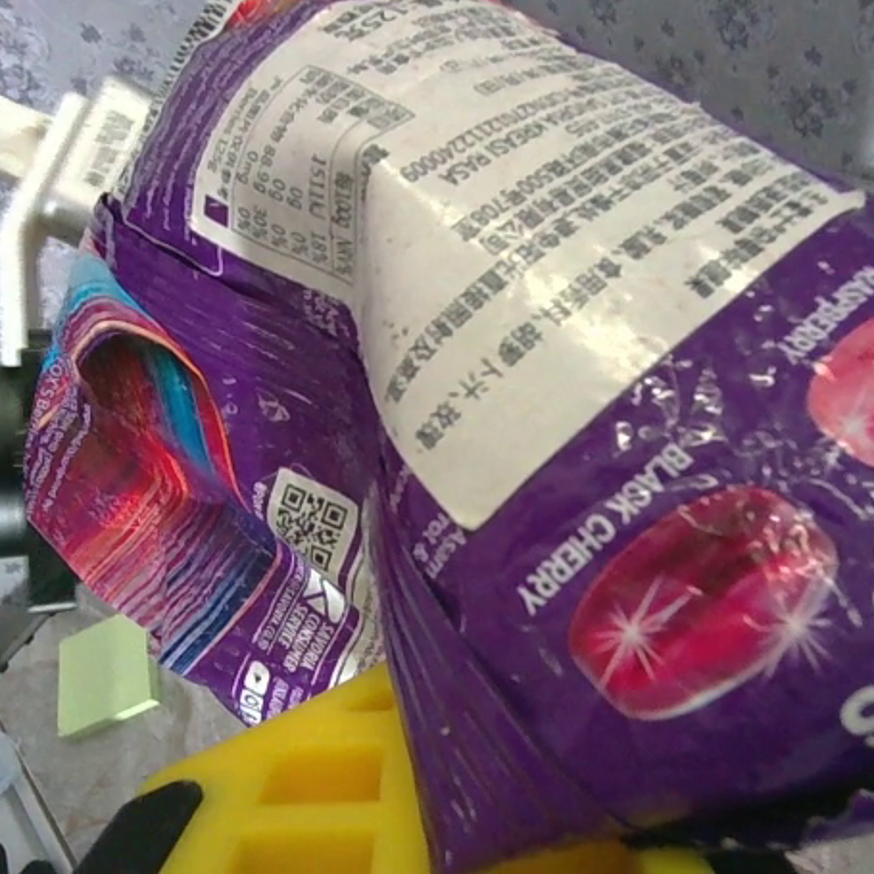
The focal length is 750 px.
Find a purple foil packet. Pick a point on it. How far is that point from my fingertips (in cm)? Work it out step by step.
Where the fingertips would meet: at (433, 698), depth ≈ 9.3 cm
Purple foil packet: at (663, 408), depth ≈ 5.3 cm
Forward = object depth - fingertip depth = 5.3 - 9.3 = -4.0 cm
Right of the fingertips ≈ 1.6 cm
Down from the fingertips ≈ -3.6 cm
Straight-line distance = sqrt(forward^2 + right^2 + down^2) = sqrt((-4.0)^2 + 1.6^2 + (-3.6)^2) = 5.6 cm
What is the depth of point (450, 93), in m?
0.073
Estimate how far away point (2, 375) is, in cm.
18.5
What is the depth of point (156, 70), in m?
0.543
